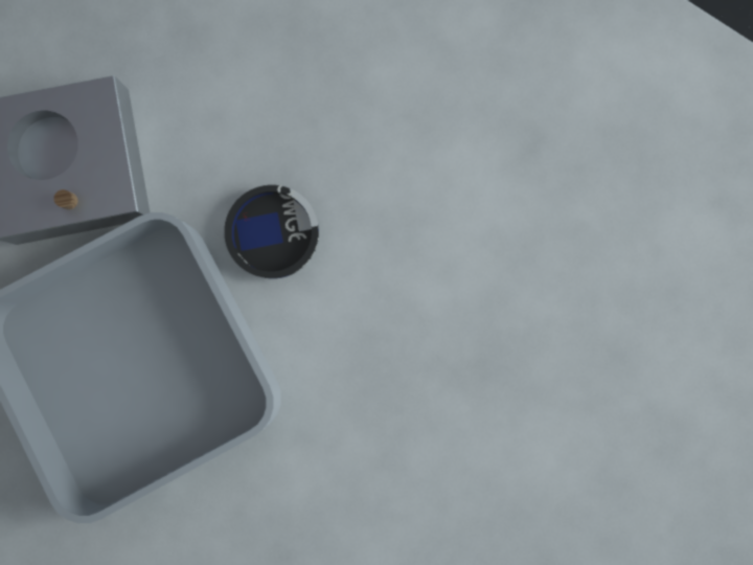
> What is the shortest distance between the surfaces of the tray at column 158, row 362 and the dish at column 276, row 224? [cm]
1
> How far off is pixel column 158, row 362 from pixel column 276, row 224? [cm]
10
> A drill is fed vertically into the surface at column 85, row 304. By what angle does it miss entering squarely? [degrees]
0
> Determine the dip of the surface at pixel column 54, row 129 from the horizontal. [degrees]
0
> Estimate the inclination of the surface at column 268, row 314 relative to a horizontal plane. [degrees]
0
